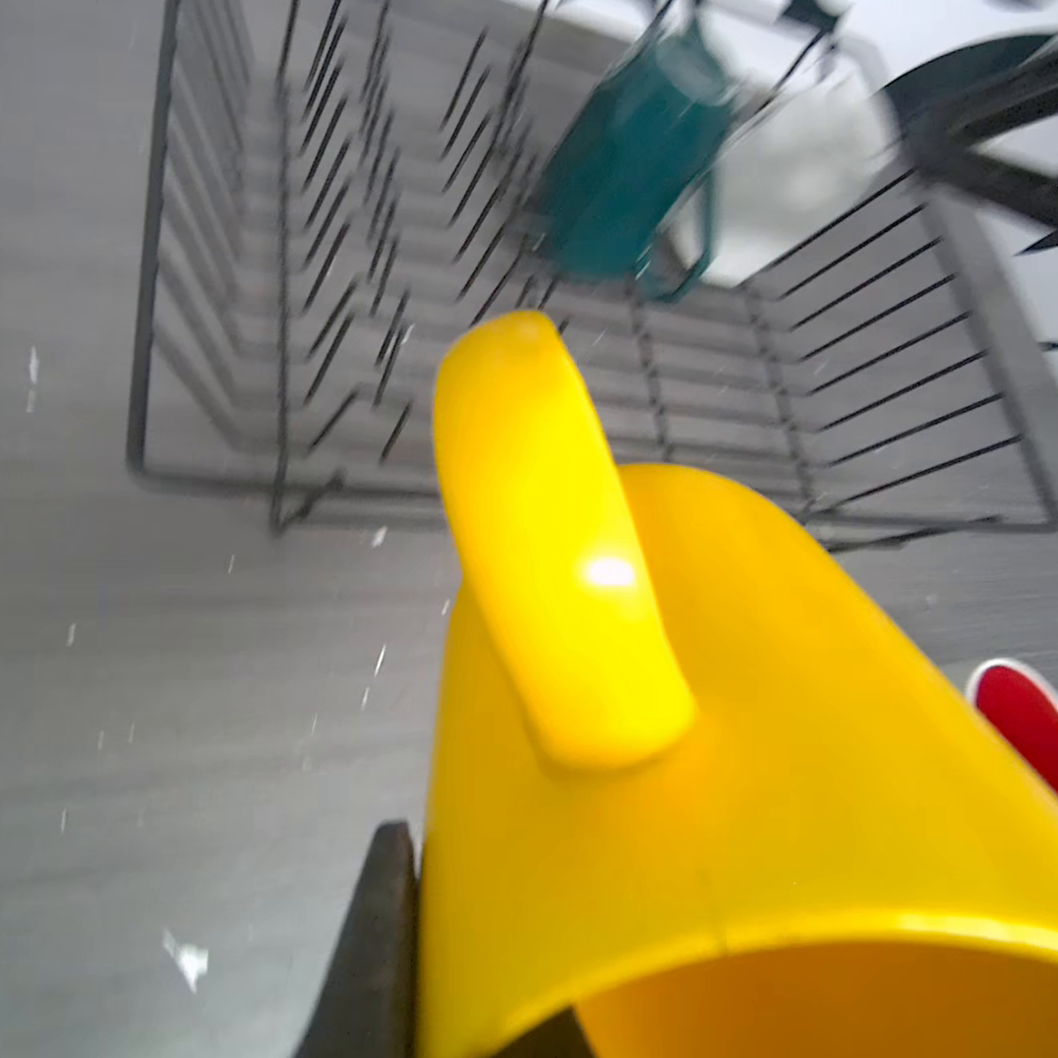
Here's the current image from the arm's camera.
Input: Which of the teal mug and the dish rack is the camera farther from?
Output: The dish rack
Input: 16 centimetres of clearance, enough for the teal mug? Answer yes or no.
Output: Yes
